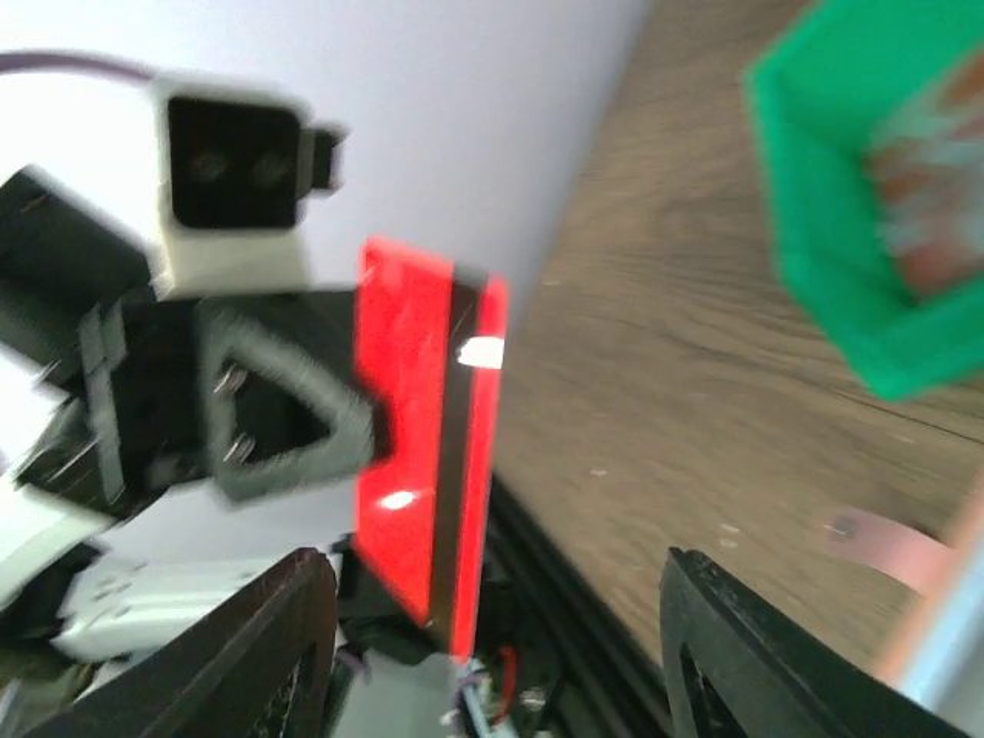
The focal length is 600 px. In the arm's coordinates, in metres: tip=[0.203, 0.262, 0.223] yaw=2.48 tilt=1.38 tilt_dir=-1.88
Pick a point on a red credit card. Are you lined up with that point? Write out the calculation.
Red credit card: pixel (428, 315)
Where the gripper would land if lowered vertically: right of the picture
Error right in the picture ≈ 0.003 m
Error up in the picture ≈ 0.050 m
Picture right, in the arm's axes = (cos(yaw), sin(yaw)) = (cos(2.48), sin(2.48)) = (-0.789, 0.614)
Picture up, in the arm's axes = (-sin(yaw), cos(yaw)) = (-0.614, -0.789)
Move = error right × picture right + error up × picture up = 0.003 × (-0.789, 0.614) + 0.050 × (-0.614, -0.789) = (-0.033, -0.038) m
Target = tip + move = (0.203, 0.262) + (-0.033, -0.038) = (0.170, 0.224) m
Distance to move = √((-0.033)² + (-0.038)²) = 0.050 m
Lined up (within 0.02 m)? 0.050 ≥ 0.02, so no
